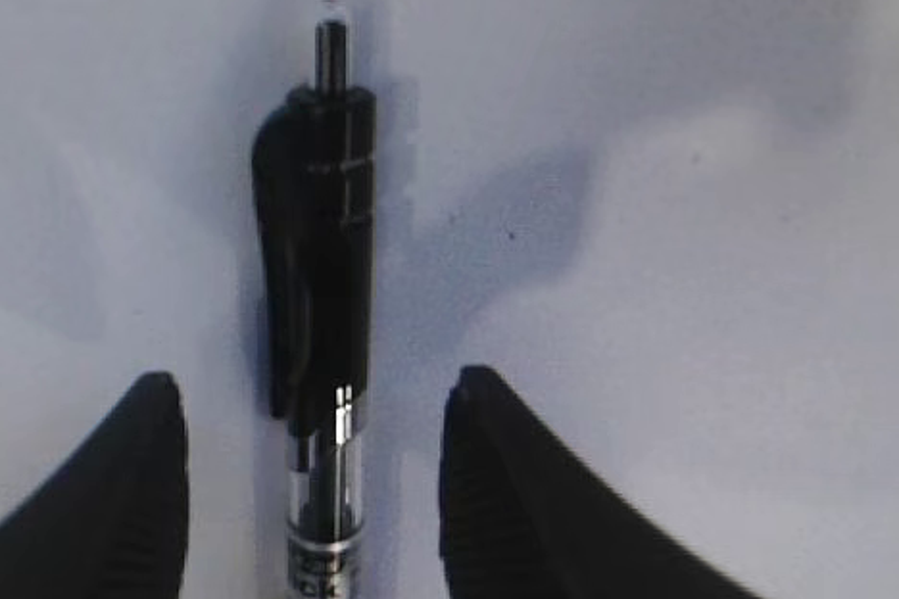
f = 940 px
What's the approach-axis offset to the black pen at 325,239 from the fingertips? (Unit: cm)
Roughly 0.9 cm.
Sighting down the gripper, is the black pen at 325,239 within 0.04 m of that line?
Yes.
